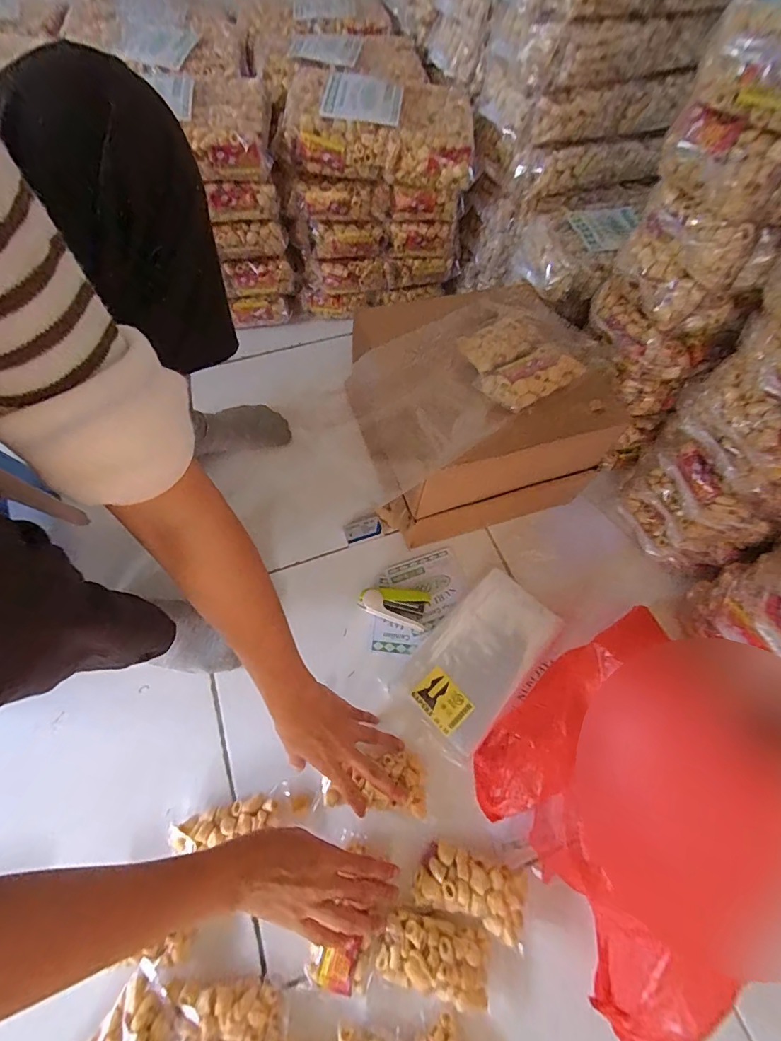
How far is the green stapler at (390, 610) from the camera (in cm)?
54.0
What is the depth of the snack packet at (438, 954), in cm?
39.3
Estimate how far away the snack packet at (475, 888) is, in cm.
41.1
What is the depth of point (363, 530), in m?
0.585
